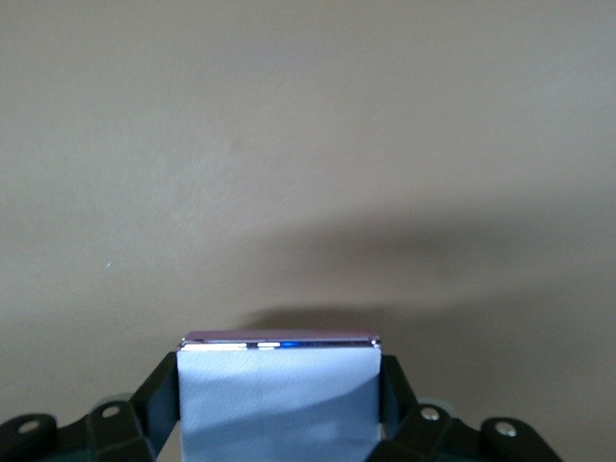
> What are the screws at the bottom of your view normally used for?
They are used to fasten parts together.
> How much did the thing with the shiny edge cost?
I can't tell from the photo.
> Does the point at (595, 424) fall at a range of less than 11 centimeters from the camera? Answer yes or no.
no
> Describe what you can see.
A pale bluish-white object with a shiny metallic edge sits between my black gripper parts, in front of a plain beige-grey surface with soft shadows.
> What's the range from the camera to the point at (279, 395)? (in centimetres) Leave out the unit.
13.7
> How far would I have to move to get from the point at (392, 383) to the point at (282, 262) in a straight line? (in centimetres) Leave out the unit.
9.1
